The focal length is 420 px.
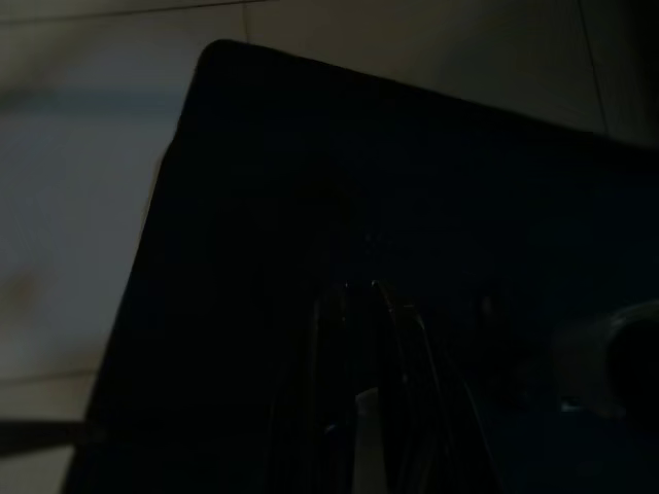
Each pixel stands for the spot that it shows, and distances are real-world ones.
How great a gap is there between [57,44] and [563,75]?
3.306ft

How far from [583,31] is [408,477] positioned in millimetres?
1018

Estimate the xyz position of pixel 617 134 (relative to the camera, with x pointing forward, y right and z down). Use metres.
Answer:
(0.819, 0.559, -0.211)

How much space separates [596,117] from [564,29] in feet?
0.63

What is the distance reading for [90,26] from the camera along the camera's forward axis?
820mm

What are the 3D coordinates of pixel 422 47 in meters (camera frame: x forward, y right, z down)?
(0.809, 0.171, -0.377)

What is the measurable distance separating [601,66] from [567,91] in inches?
3.50

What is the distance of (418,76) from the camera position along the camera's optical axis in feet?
2.61

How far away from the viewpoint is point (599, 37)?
2.744ft

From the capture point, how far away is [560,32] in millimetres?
834

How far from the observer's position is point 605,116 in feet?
2.69

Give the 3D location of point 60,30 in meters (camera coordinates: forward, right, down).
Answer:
(0.821, -0.545, -0.417)

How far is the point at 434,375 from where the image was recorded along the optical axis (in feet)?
0.23

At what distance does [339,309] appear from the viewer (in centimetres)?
9.3

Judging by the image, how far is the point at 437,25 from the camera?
2.679ft

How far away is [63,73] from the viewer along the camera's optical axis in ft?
2.65

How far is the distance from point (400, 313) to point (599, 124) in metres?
0.93

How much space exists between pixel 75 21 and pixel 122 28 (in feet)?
0.31
